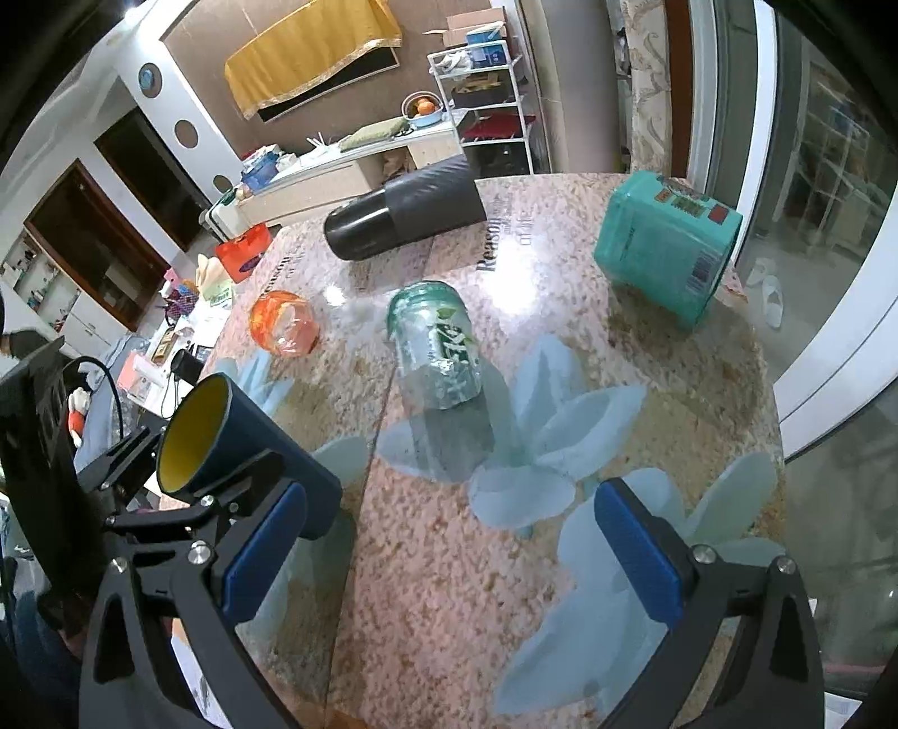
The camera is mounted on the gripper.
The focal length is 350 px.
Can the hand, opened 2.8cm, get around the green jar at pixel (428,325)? no
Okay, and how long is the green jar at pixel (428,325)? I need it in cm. 9.5cm
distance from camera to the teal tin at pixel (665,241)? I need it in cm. 18.0cm
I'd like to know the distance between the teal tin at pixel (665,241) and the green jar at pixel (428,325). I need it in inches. 6.7in
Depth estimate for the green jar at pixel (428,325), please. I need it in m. 0.227m
